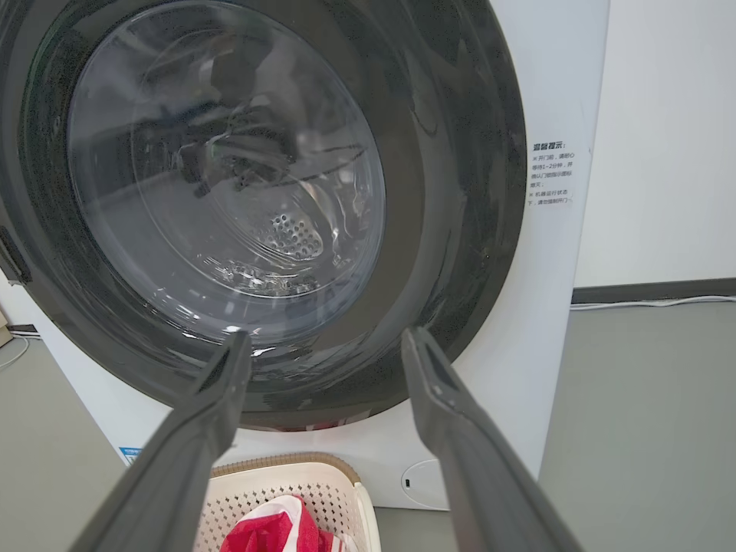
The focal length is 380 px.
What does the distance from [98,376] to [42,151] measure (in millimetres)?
264

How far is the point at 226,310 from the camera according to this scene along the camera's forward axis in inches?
15.43

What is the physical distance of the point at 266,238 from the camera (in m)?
0.387

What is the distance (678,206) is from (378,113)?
0.887 m

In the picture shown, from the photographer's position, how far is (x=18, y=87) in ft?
0.931

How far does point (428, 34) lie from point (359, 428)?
39.7cm

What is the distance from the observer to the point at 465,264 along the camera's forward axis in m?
0.312

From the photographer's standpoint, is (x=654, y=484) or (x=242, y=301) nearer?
(x=242, y=301)

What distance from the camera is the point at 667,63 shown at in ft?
2.462

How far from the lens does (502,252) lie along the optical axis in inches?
11.81

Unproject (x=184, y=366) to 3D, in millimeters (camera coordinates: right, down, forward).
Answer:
(-200, 98, 381)

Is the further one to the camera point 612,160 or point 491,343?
point 612,160

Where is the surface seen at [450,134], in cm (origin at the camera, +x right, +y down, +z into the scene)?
(5.4, -9.5, 26.8)

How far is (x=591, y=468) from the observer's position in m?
0.579

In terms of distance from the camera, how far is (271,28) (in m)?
0.273

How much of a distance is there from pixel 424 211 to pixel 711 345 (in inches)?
33.29

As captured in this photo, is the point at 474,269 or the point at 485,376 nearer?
the point at 474,269
